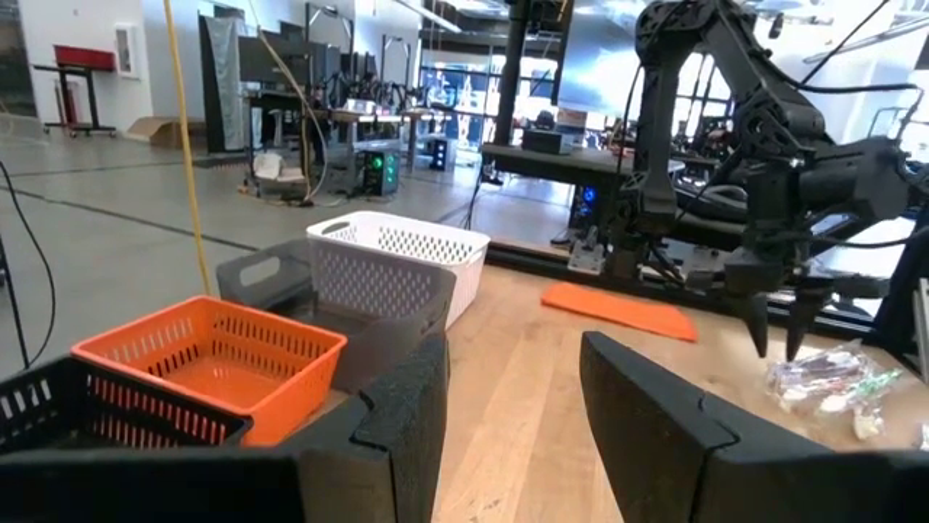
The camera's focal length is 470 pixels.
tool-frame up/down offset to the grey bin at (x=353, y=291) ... down by 151 mm
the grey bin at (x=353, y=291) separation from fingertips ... 442 mm
